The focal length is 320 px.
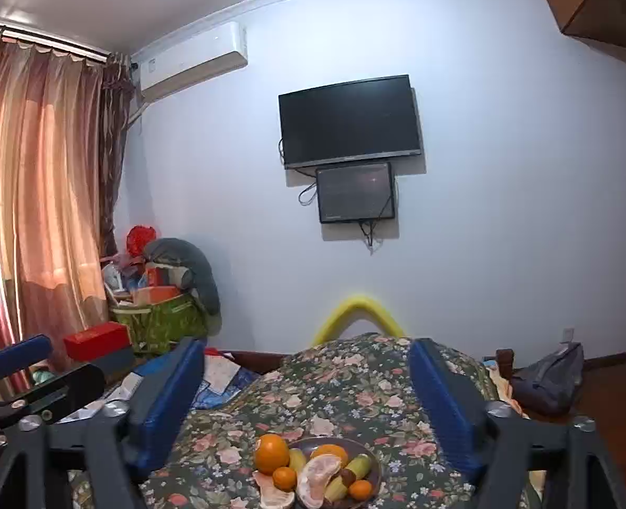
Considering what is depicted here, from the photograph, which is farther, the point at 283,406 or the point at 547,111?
the point at 547,111

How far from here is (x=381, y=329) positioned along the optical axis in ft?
5.667

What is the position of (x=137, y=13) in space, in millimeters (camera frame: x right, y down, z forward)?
(-1174, -1649, 1508)

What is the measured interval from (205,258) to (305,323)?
2.391 ft

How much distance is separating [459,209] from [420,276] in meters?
0.408

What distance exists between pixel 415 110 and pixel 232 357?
147.9 centimetres

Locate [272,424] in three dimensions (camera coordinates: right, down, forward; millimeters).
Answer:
(-87, 371, 639)

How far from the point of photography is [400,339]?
94.7 cm

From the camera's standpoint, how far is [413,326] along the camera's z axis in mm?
1699

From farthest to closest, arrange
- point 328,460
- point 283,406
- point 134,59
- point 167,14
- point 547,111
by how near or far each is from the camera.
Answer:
point 134,59, point 167,14, point 547,111, point 283,406, point 328,460

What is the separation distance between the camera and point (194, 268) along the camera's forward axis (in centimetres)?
188.4

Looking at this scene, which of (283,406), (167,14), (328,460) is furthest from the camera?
(167,14)

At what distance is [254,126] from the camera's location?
71.95 inches

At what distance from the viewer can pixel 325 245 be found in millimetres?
1790

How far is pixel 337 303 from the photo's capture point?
181.0 centimetres

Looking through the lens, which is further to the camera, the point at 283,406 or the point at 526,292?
the point at 526,292

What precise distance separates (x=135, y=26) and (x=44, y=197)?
4.440 ft

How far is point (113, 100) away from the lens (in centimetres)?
189.5

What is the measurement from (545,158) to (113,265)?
2.700 metres

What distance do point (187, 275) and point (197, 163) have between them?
736 mm

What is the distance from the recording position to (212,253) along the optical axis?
2011 mm

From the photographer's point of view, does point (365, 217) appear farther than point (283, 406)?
Yes

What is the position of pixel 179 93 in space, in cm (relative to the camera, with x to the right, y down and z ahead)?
(-94.2, -115.2, 196.4)
